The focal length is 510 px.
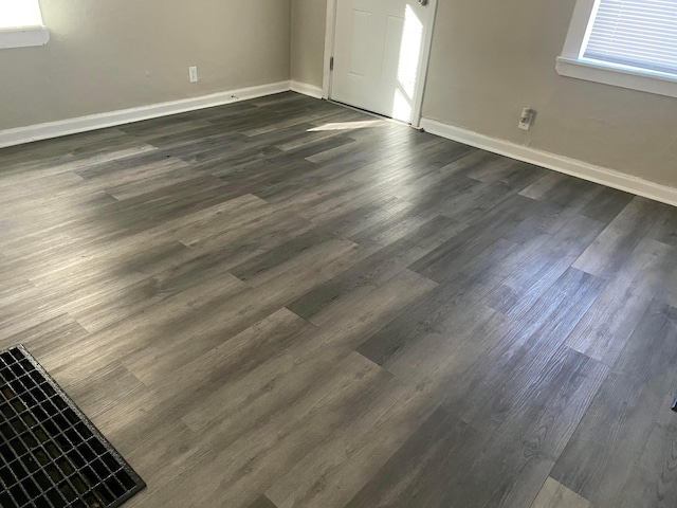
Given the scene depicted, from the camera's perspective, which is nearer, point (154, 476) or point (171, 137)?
point (154, 476)

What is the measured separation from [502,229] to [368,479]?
1.84 meters

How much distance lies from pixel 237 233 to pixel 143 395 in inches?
43.8

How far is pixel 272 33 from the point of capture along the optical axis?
4723 mm

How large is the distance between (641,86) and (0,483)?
3.75 m

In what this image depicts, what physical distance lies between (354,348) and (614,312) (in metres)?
1.22

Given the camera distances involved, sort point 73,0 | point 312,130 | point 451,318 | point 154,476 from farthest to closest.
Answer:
point 312,130 > point 73,0 > point 451,318 > point 154,476

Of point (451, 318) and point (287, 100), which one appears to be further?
point (287, 100)

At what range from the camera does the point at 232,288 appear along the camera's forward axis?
7.30 feet

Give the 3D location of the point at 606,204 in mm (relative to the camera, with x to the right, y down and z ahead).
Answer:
(1721, -316, 3291)

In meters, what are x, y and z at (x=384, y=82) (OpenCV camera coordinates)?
(0.40, -1.49, 4.43)

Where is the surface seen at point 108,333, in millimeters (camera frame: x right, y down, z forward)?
(-864, 300, 1926)

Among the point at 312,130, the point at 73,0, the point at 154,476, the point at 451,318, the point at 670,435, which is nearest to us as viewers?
the point at 154,476

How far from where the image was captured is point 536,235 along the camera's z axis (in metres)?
2.88

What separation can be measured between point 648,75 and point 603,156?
567mm

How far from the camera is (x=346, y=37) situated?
4.55 metres

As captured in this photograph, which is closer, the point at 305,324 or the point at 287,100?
the point at 305,324

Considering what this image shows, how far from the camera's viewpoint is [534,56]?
11.7 feet

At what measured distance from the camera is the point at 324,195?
10.2 feet

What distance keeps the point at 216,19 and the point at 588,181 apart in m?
3.18

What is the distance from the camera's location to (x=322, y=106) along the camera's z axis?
475 cm

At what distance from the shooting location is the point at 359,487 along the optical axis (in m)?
1.46

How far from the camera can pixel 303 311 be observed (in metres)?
2.12
